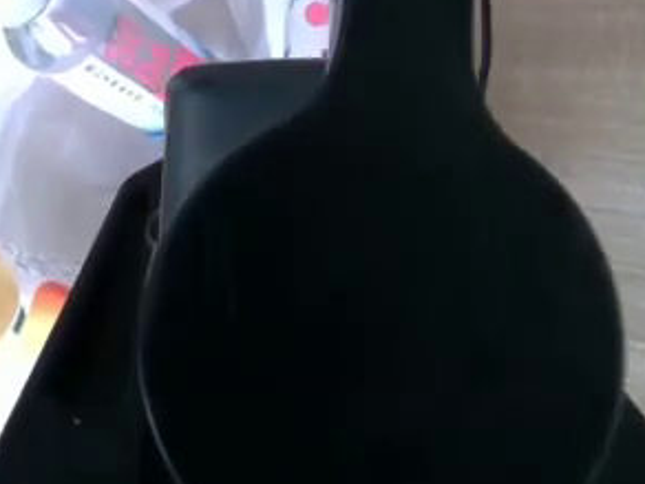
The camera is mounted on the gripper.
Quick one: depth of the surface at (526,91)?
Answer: 15.2 inches or so.
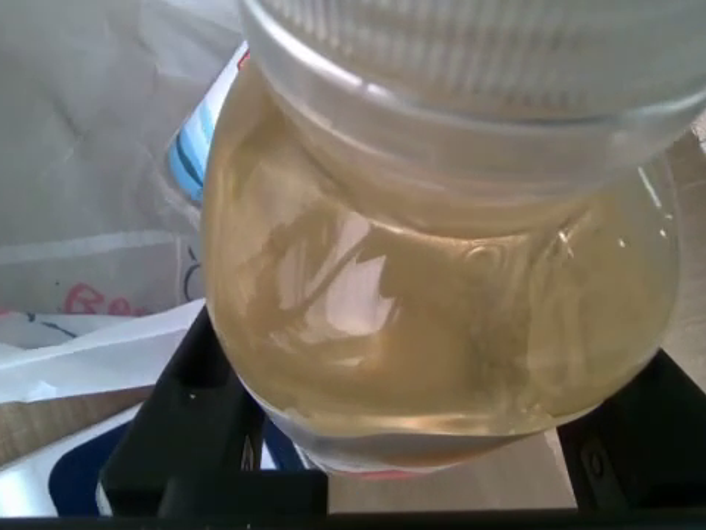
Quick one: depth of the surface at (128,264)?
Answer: 10.7 inches or so.
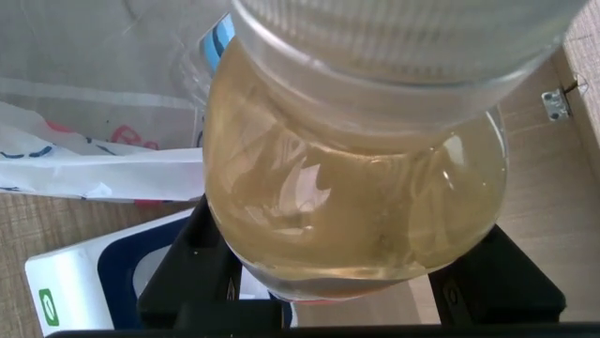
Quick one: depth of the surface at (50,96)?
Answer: 7.5 inches or so.
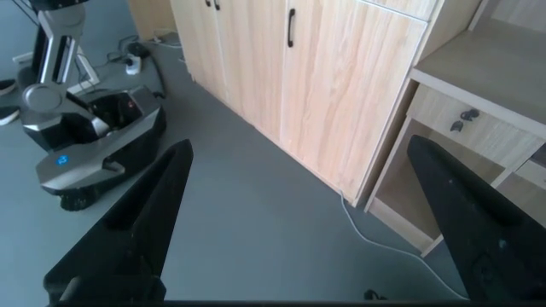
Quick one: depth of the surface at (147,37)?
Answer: 63.1 inches or so.
